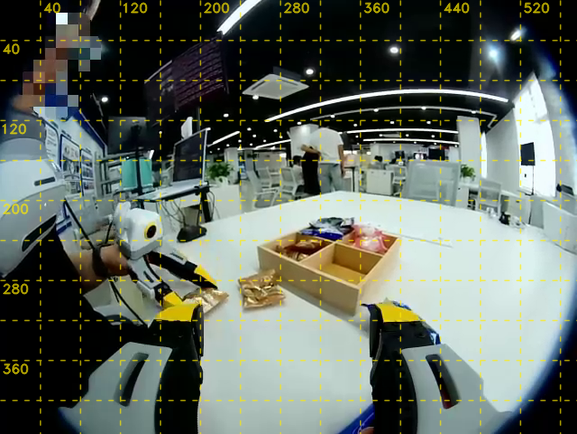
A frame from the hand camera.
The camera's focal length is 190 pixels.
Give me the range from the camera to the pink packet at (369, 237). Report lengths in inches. ~13.2 inches
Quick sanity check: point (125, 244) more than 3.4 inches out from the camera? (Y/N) Y
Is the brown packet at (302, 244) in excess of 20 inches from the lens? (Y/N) N
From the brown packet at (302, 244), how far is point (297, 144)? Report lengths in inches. ~206.5 inches
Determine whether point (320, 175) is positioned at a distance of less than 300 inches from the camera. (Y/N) Y
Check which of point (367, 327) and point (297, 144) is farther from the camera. point (297, 144)
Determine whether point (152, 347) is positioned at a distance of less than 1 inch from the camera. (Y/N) N
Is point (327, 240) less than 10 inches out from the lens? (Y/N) N
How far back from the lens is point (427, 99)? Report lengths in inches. ~120.0 inches
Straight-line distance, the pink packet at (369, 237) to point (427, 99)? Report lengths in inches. ~207.3 inches
